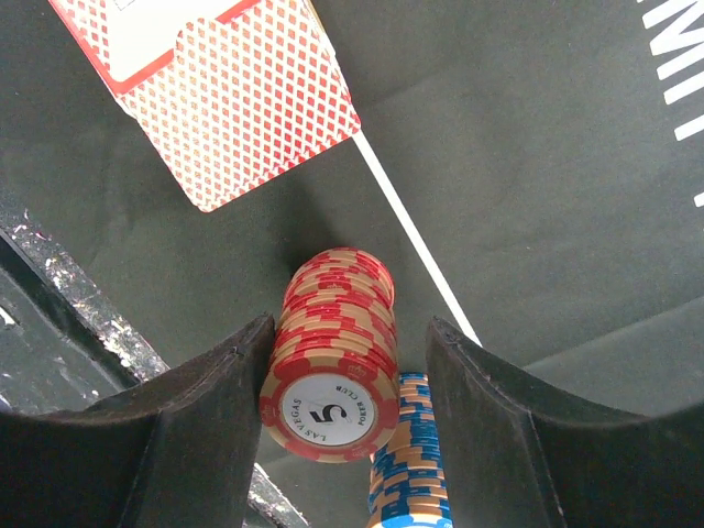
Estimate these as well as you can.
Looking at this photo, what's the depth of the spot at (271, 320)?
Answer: About 5.9 inches.
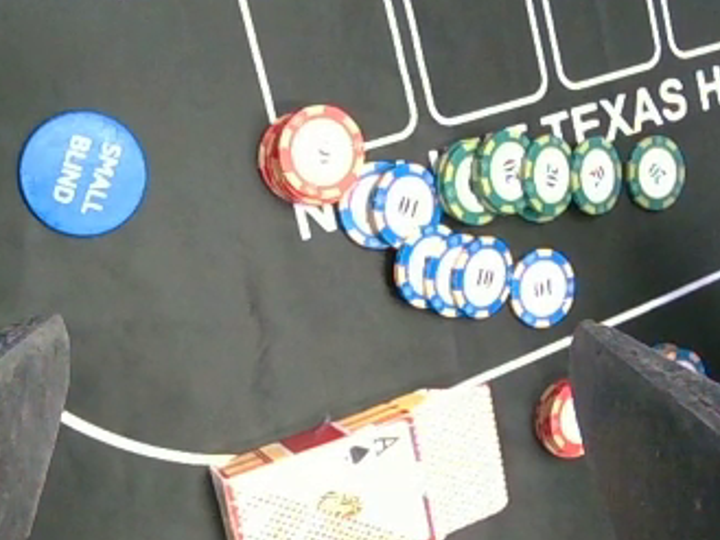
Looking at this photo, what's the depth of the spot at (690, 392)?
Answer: About 4.3 inches.
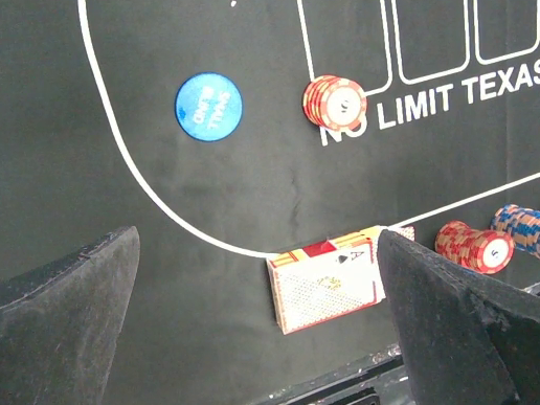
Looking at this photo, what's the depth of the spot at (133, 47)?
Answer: About 10.7 inches.
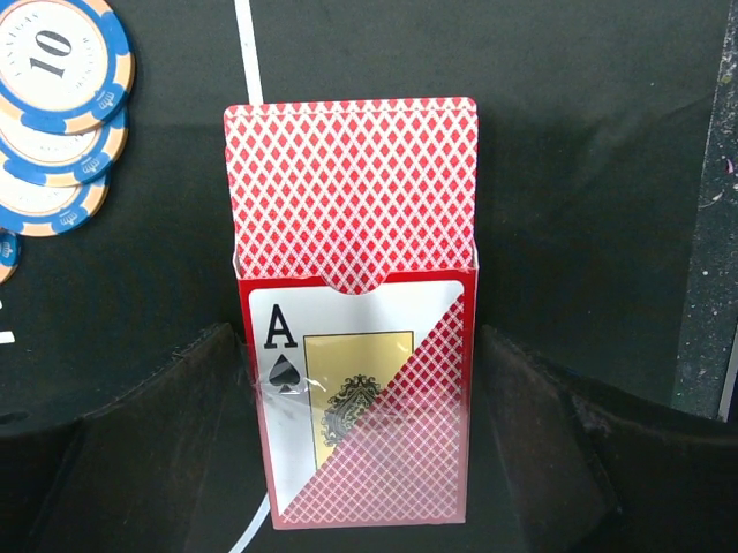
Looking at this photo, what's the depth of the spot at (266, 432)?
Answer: About 5.4 inches.
